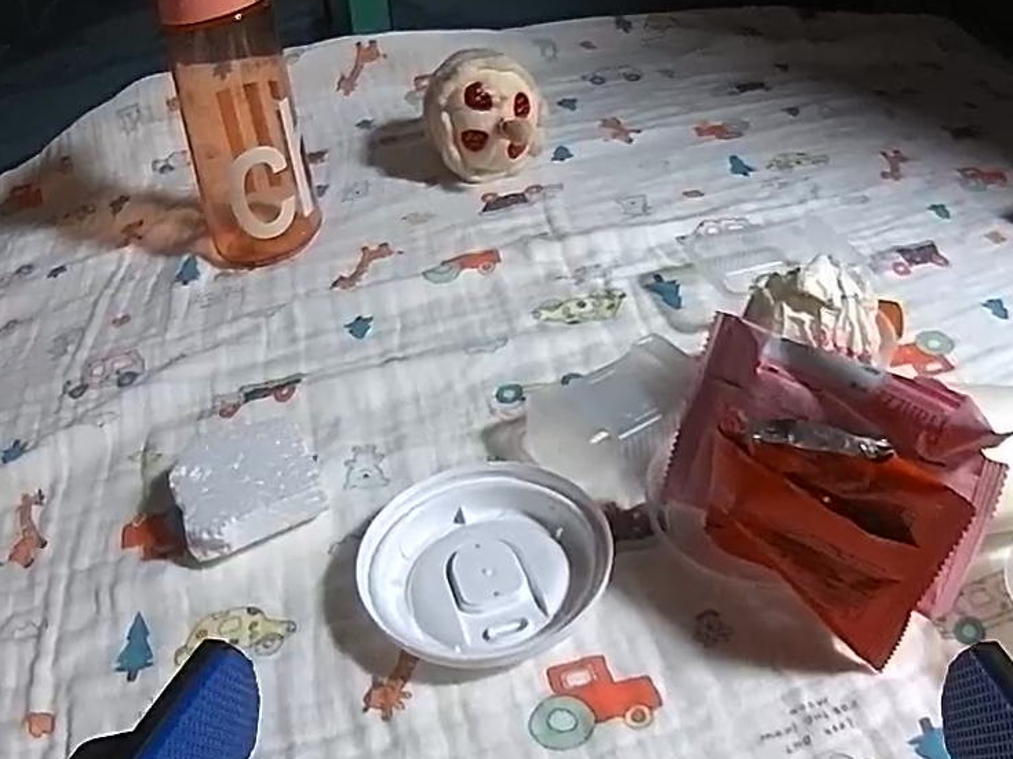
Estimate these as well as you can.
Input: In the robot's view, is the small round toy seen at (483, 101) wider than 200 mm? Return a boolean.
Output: false
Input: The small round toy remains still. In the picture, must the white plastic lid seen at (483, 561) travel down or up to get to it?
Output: up
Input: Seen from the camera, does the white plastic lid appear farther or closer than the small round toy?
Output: closer
